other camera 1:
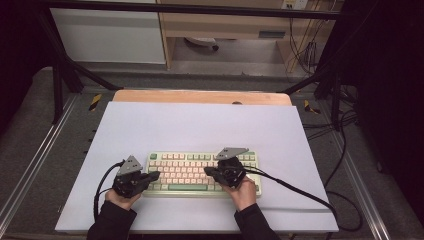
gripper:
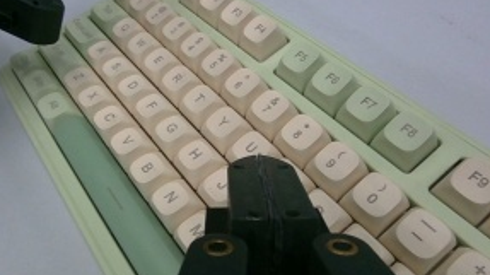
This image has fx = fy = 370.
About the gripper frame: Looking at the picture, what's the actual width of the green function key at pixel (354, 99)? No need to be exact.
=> about 2 cm
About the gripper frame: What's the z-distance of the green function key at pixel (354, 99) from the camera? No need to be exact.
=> about 15 cm
